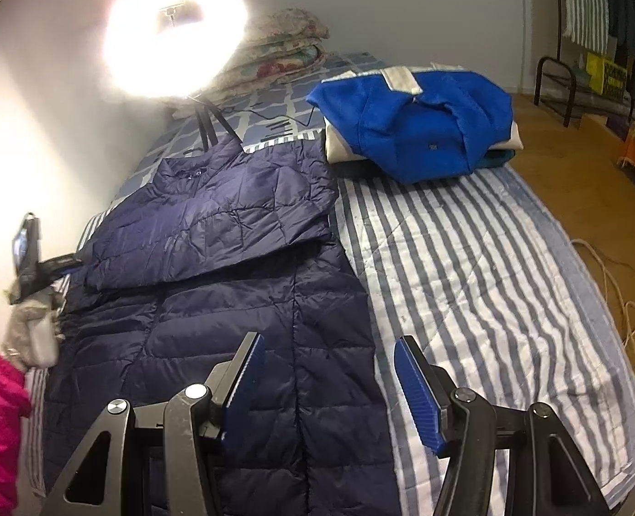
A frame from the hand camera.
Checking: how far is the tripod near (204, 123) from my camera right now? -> approx. 60.0 centimeters
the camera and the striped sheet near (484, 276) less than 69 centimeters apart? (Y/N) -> Y
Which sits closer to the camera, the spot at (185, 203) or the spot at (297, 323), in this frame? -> the spot at (297, 323)
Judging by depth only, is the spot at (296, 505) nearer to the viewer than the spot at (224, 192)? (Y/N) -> Y
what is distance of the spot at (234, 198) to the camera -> approx. 45.5 centimeters
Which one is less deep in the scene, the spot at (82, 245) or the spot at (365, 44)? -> the spot at (82, 245)
